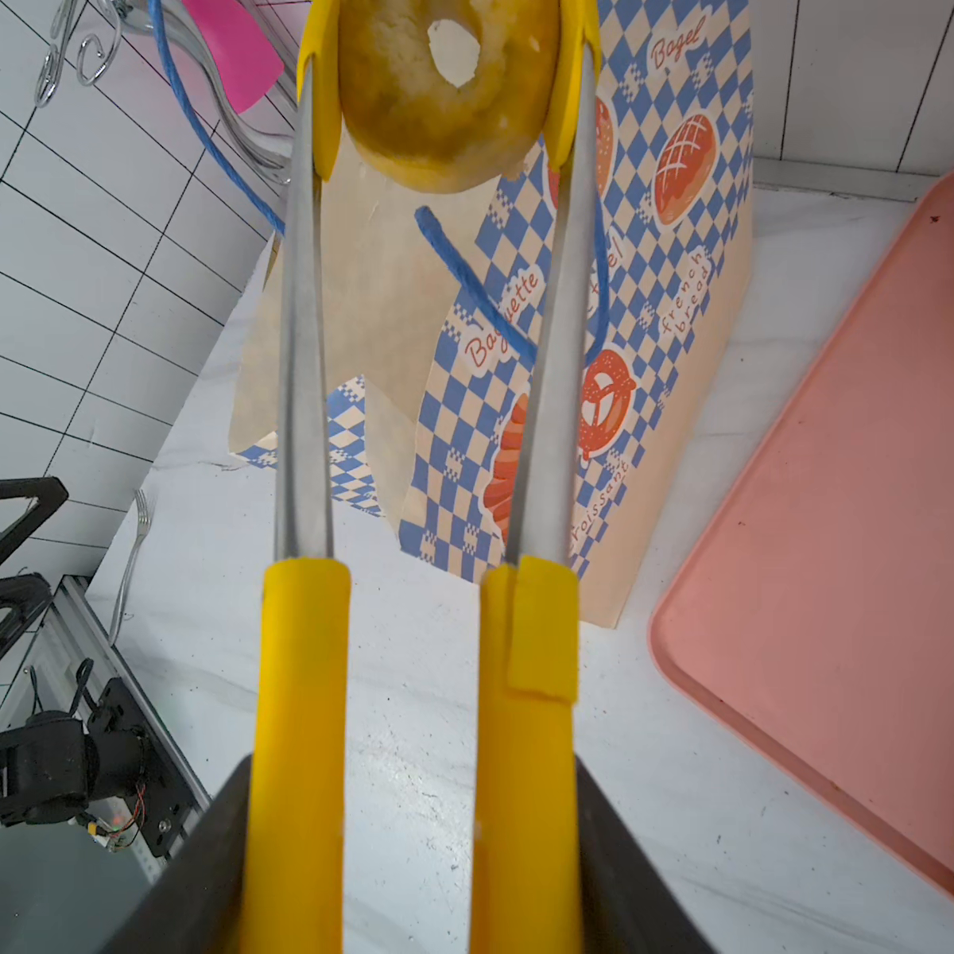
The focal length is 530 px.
- Up or down relative to the camera picture to get the arm pointing at the round bun at pixel (439,133)?
= up
- To get my fingers lined up with the round bun at pixel (439,133), which way and how far do I move sideways? (Unit: inches) Positive means right.
= +0.2
- To get my fingers lined up with the tray at pixel (952,528), which way and how far do I move sideways? (Unit: inches) Positive means right.
= +12.6
